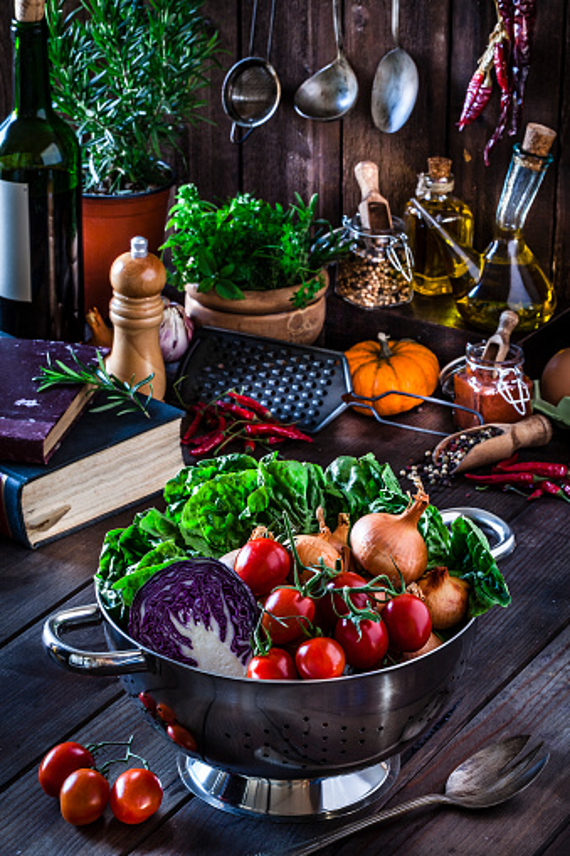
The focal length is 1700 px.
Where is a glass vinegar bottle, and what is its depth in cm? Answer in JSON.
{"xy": [511, 256], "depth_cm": 154.5}
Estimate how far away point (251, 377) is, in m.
1.525
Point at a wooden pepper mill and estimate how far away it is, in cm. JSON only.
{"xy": [138, 318], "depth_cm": 145.2}
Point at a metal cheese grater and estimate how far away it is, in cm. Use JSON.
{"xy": [268, 375], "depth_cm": 152.5}
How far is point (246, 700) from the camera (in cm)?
101.3
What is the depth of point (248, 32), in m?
1.756
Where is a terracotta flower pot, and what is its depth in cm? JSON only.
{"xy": [261, 313], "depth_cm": 153.7}
